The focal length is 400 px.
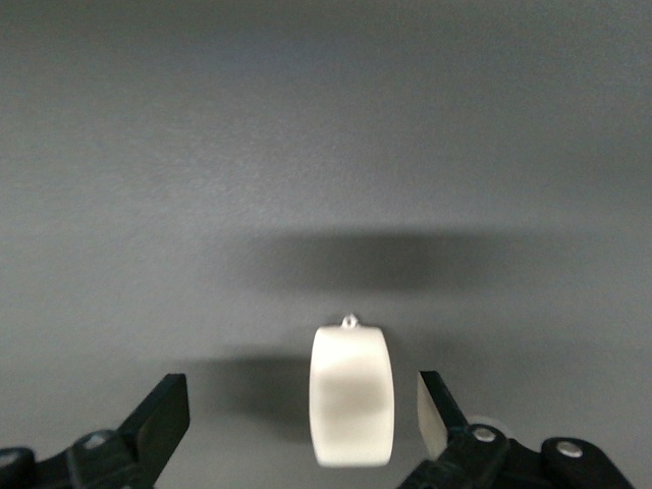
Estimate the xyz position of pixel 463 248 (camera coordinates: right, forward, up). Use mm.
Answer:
(66, 194, 0)

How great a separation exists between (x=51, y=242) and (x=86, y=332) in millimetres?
47

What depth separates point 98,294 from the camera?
0.634 feet

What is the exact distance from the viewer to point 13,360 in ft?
0.64

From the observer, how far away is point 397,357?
20.1 centimetres

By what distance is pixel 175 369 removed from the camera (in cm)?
19.8

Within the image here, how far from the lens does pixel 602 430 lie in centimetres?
20.5

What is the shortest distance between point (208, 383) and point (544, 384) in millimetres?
172

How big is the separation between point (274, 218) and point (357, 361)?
3.03 inches

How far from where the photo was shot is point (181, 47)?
18.3 centimetres

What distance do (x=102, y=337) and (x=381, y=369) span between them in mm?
138

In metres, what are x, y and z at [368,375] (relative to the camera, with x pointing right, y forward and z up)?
(0.017, 0.173, -0.055)

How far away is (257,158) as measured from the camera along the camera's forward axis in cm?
18.8

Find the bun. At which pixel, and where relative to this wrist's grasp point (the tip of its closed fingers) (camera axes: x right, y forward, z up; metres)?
(351, 392), offset (0.020, 0.006, 0.000)

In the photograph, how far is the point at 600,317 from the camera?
7.83 inches
